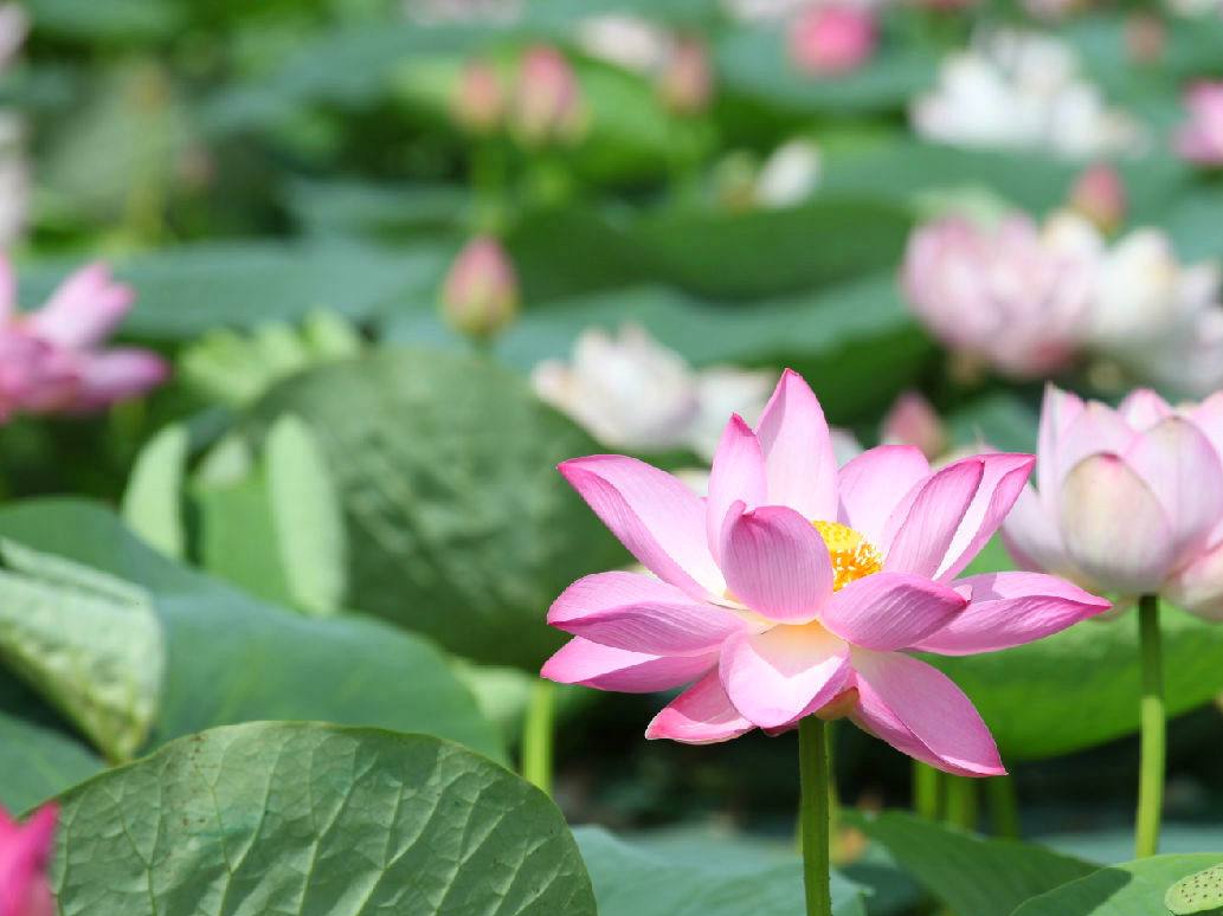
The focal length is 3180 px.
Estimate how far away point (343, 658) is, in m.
1.860
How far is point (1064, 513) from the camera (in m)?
1.517
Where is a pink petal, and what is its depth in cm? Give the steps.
Location: (1012, 612)
Edge pixels: (919, 645), (1101, 597)
Span in pixels = sqrt((1101 - 919)^2 + (645 - 597)^2) = 188 px
Actual span ≈ 7.6 cm
Distance = focal length * actual span / span in pixels = 3180 * 7.6 / 188 = 128.6 cm
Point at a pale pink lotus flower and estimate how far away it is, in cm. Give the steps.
Location: (805, 587)
Edge pixels: (578, 580), (1105, 602)
Span in pixels = sqrt((1105 - 578)^2 + (602 - 580)^2) = 527 px
Actual span ≈ 21.4 cm
Distance = focal length * actual span / span in pixels = 3180 * 21.4 / 527 = 129.1 cm
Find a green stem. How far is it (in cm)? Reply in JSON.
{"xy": [819, 883], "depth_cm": 131.4}
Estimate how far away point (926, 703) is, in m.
1.304
